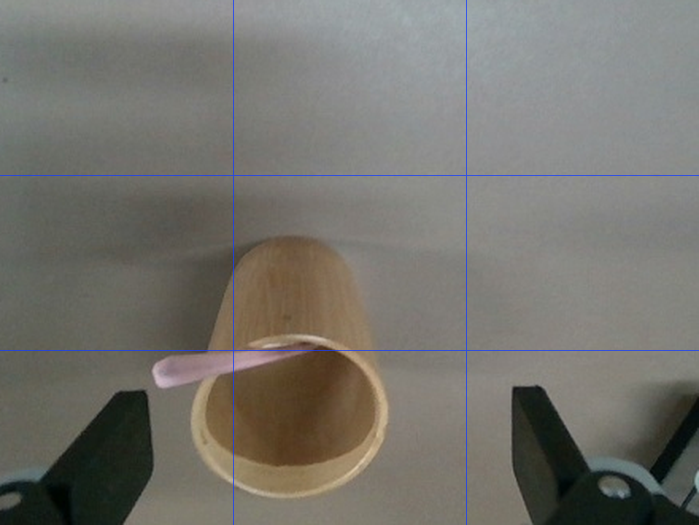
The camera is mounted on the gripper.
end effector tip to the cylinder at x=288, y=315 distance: 11 cm
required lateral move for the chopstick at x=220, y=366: left
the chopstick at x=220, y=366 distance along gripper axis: 4 cm
